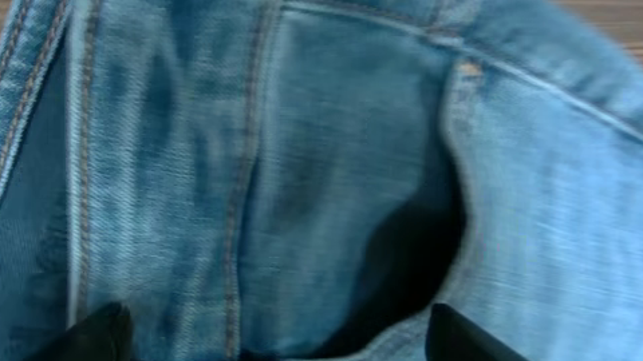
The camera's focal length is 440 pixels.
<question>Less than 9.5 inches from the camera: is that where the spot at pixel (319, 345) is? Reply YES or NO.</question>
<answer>YES</answer>
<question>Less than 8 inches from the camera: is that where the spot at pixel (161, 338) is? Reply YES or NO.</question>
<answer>YES</answer>
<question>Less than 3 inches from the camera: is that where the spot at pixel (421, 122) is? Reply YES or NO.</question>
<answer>NO</answer>
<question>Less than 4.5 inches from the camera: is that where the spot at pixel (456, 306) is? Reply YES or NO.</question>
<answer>NO</answer>
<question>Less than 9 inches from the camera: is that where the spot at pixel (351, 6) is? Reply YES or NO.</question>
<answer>YES</answer>
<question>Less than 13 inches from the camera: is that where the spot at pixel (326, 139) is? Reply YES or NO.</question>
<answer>YES</answer>
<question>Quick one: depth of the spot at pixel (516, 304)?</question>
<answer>6.9 inches</answer>
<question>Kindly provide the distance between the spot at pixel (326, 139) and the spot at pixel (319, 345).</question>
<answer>2.5 inches</answer>
